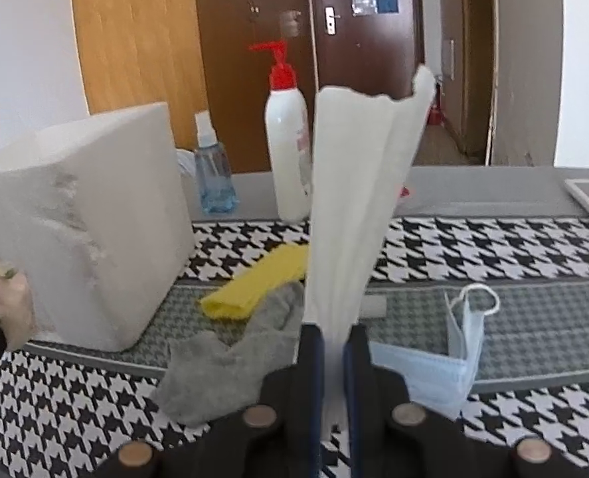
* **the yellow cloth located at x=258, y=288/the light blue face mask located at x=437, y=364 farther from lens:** The yellow cloth
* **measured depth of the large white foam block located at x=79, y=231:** 0.245 m
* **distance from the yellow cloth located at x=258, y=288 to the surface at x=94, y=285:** 0.122 m
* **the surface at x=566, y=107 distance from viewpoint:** 1.077 m
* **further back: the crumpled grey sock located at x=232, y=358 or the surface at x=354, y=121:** The crumpled grey sock located at x=232, y=358
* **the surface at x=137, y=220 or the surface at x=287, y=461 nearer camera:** The surface at x=287, y=461
